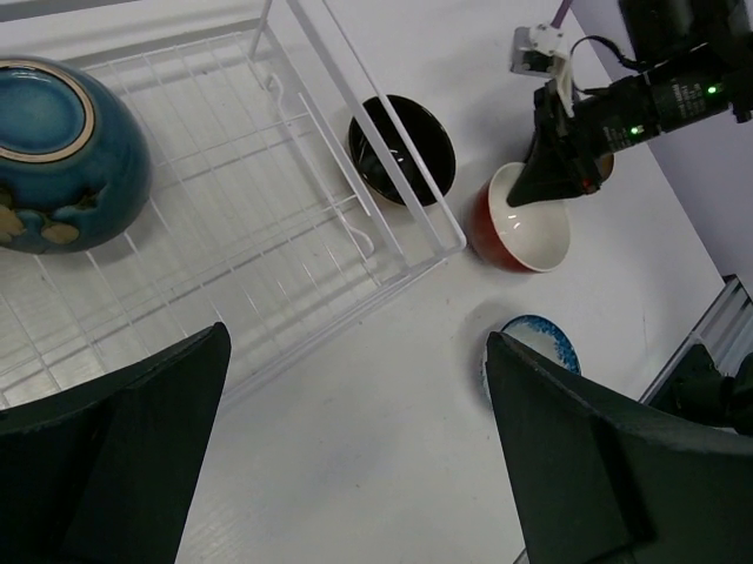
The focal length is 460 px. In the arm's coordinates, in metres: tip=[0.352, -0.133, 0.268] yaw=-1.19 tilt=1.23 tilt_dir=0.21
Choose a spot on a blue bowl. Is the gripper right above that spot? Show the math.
Blue bowl: at (74, 153)
Where the gripper would land: (230, 392)
Error right in the image ≈ -0.115 m
Error up in the image ≈ 0.115 m
Image right, in the arm's axes = (cos(yaw), sin(yaw)) = (cos(-1.19), sin(-1.19)) = (0.372, -0.928)
Image up, in the arm's axes = (-sin(yaw), cos(yaw)) = (0.928, 0.372)
Move = error right * image right + error up * image up = -0.115 * (0.372, -0.928) + 0.115 * (0.928, 0.372) = (0.064, 0.150) m
Goal = tip + move = (0.352, -0.133) + (0.064, 0.150) = (0.416, 0.017) m
Length of the move = sqrt(0.064^2 + 0.150^2) = 0.163 m
Lined up (within 0.02 m)? 0.163 >= 0.02, so no
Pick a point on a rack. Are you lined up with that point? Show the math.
Rack: at (262, 235)
Where the gripper would land: (230, 392)
Error right in the image ≈ 0.013 m
Error up in the image ≈ 0.138 m
Image right, in the arm's axes = (cos(yaw), sin(yaw)) = (cos(-1.19), sin(-1.19)) = (0.372, -0.928)
Image up, in the arm's axes = (-sin(yaw), cos(yaw)) = (0.928, 0.372)
Move = error right * image right + error up * image up = 0.013 * (0.372, -0.928) + 0.138 * (0.928, 0.372) = (0.133, 0.039) m
Goal = tip + move = (0.352, -0.133) + (0.133, 0.039) = (0.485, -0.094) m
Length of the move = sqrt(0.133^2 + 0.039^2) = 0.139 m
Lined up (within 0.02 m)? 0.139 >= 0.02, so no
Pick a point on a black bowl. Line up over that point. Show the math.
Black bowl: at (432, 141)
Where the gripper would land: (230, 392)
Error right in the image ≈ 0.161 m
Error up in the image ≈ 0.251 m
Image right, in the arm's axes = (cos(yaw), sin(yaw)) = (cos(-1.19), sin(-1.19)) = (0.372, -0.928)
Image up, in the arm's axes = (-sin(yaw), cos(yaw)) = (0.928, 0.372)
Move = error right * image right + error up * image up = 0.161 * (0.372, -0.928) + 0.251 * (0.928, 0.372) = (0.293, -0.056) m
Goal = tip + move = (0.352, -0.133) + (0.293, -0.056) = (0.645, -0.189) m
Length of the move = sqrt(0.293^2 + (-0.056)^2) = 0.298 m
Lined up to begin with (within 0.02 m)? 0.298 >= 0.02, so no
